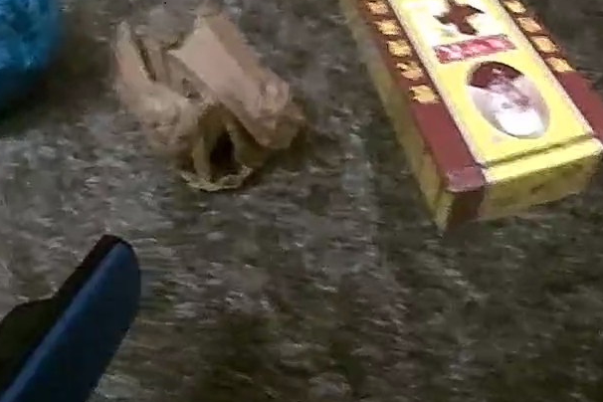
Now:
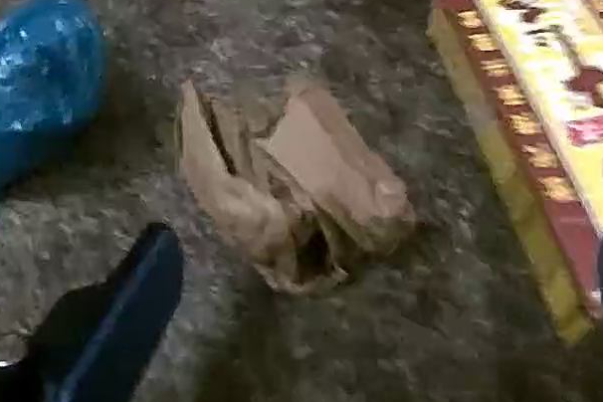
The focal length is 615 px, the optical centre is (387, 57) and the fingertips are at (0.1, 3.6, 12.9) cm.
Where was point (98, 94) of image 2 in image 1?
[54, 46]
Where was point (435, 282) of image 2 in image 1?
[326, 179]
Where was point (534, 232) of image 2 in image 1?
[408, 133]
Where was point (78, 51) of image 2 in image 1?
[37, 5]
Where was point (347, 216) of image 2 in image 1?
[243, 110]
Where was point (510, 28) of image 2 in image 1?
out of view
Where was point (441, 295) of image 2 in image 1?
[331, 188]
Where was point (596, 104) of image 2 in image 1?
[463, 32]
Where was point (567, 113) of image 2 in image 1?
[437, 39]
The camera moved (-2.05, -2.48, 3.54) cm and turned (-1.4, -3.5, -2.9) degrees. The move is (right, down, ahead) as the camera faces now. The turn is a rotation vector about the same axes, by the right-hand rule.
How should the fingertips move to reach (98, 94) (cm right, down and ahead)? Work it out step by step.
Same point in image 1: (54, 46)
Lens distortion: too large to triangulate
Depth by eye ≈ 15.0 cm
Right of the camera ≈ -7.7 cm
Down from the camera ≈ 1.0 cm
From the fingertips = (right, down, depth) − fingertips = (-7.7, 1.0, 15.0) − (0.1, 3.6, 12.9) = (-7.8, -2.6, 2.1) cm
If I closed now, would that point be between the fingertips? no
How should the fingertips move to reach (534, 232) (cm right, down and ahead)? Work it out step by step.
Same point in image 1: (408, 133)
Lens distortion: too large to triangulate
Depth by eye ≈ 14.6 cm
Right of the camera ≈ 3.7 cm
Down from the camera ≈ 4.4 cm
From the fingertips = (right, down, depth) − fingertips = (3.7, 4.4, 14.6) − (0.1, 3.6, 12.9) = (3.6, 0.8, 1.7) cm
If I closed now, would that point be between the fingertips? maybe
